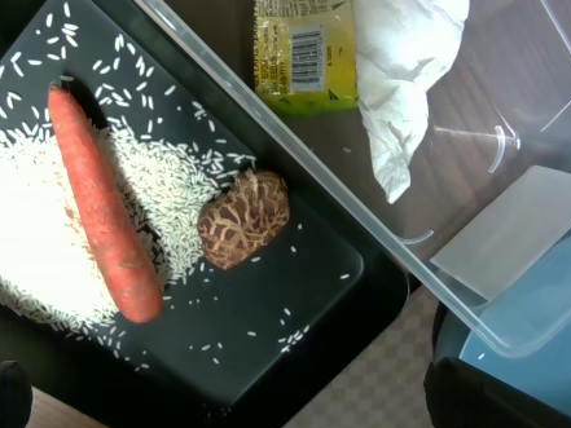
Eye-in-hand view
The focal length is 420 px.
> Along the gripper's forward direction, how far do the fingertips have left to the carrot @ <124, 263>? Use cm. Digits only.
12.7
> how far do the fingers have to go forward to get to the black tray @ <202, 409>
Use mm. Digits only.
149
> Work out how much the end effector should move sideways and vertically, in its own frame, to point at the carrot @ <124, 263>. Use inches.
left 2.2 / down 1.7
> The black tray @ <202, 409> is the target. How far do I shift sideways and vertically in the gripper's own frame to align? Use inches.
left 0.8 / down 7.1
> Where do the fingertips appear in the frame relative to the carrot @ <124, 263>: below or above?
below
